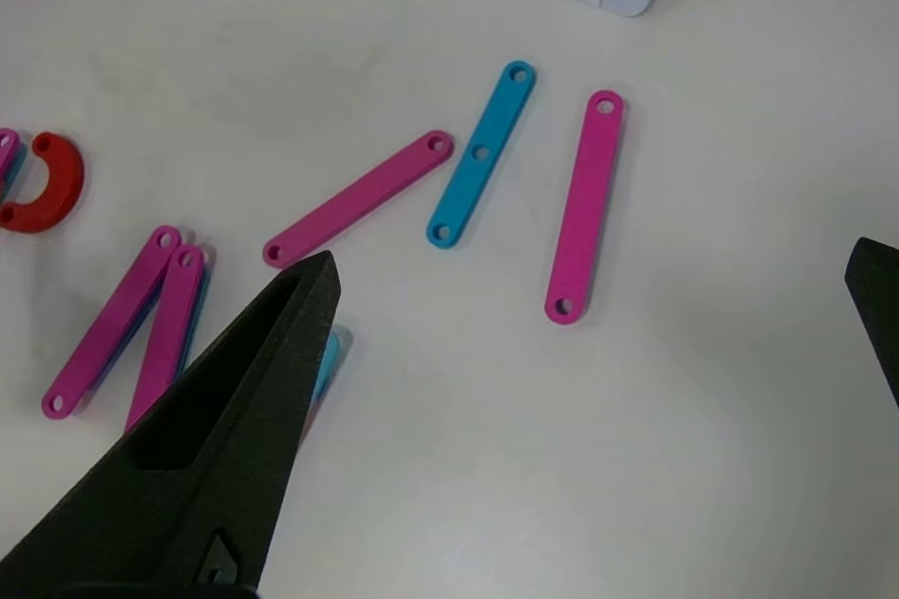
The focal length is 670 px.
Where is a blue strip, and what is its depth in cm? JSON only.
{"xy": [453, 211], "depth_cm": 37.3}
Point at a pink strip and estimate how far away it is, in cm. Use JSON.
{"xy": [427, 153], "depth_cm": 38.5}
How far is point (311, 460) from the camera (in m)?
0.363
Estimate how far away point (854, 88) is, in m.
0.361
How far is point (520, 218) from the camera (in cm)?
37.5
